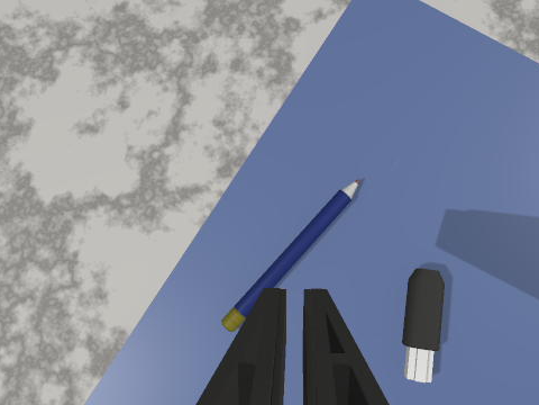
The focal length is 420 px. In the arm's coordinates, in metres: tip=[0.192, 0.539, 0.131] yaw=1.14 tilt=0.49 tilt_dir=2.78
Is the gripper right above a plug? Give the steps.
Plug: at (422, 323)
Where the gripper would land: (302, 298)
Gap right in the image ~ 0.058 m
Gap up in the image ~ -0.011 m
Image right, in the arm's axes = (cos(yaw), sin(yaw)) = (cos(1.14), sin(1.14)) = (0.418, 0.909)
Image up, in the arm's axes = (-sin(yaw), cos(yaw)) = (-0.909, 0.418)
Move = gap right * image right + gap up * image up = 0.058 * (0.418, 0.909) + (-0.011) * (-0.909, 0.418) = (0.034, 0.048) m
Goal = tip + move = (0.192, 0.539) + (0.034, 0.048) = (0.226, 0.587) m
Length of the move = sqrt(0.034**2 + 0.048**2) = 0.059 m
Lined up (within 0.02 m)? 0.059 >= 0.02, so no
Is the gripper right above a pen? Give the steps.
Pen: at (290, 255)
Where the gripper would land: (302, 298)
Gap right in the image ~ -0.006 m
Gap up in the image ~ 0.021 m
Image right, in the arm's axes = (cos(yaw), sin(yaw)) = (cos(1.14), sin(1.14)) = (0.418, 0.909)
Image up, in the arm's axes = (-sin(yaw), cos(yaw)) = (-0.909, 0.418)
Move = gap right * image right + gap up * image up = -0.006 * (0.418, 0.909) + 0.021 * (-0.909, 0.418) = (-0.022, 0.003) m
Goal = tip + move = (0.192, 0.539) + (-0.022, 0.003) = (0.170, 0.542) m
Length of the move = sqrt((-0.022)**2 + 0.003**2) = 0.022 m
Lined up (within 0.02 m)? 0.022 >= 0.02, so no
